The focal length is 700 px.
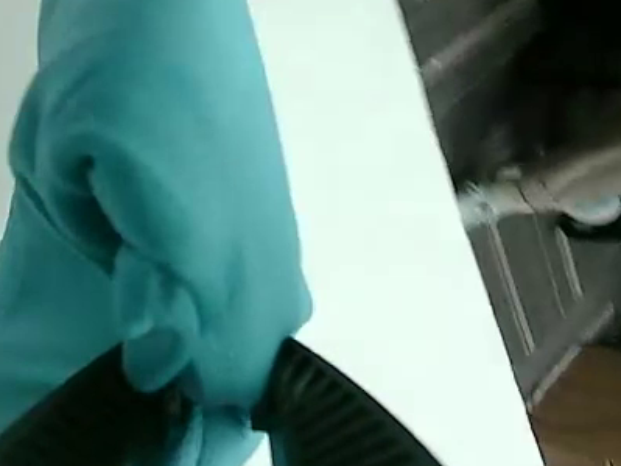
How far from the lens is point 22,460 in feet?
0.30

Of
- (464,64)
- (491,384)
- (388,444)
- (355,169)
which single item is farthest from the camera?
(464,64)

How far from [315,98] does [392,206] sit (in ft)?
0.27

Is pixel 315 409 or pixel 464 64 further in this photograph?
pixel 464 64

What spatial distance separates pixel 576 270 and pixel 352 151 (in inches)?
63.25

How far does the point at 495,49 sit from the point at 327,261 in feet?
4.43

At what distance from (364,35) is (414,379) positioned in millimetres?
206

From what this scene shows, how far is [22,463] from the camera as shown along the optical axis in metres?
0.09

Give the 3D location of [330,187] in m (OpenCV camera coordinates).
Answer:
(0.011, -0.024, 0.377)

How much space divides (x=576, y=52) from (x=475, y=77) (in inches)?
10.79

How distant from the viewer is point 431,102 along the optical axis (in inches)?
58.79

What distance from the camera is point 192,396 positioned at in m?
0.12

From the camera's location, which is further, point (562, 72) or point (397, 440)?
point (562, 72)

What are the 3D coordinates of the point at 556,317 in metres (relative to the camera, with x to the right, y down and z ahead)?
(0.614, 0.211, 1.817)

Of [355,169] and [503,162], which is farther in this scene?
[503,162]

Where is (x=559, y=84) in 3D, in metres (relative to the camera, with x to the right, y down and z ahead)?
(0.553, -0.330, 1.623)

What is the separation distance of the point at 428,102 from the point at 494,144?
9.05 inches

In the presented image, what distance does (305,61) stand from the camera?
1.175 feet

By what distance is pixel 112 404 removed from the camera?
0.11 m

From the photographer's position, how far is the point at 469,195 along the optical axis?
1533 millimetres

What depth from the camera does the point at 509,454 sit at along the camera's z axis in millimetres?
505

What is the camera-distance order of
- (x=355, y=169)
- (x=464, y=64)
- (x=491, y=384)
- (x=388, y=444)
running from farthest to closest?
1. (x=464, y=64)
2. (x=491, y=384)
3. (x=355, y=169)
4. (x=388, y=444)

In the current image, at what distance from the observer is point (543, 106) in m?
1.73
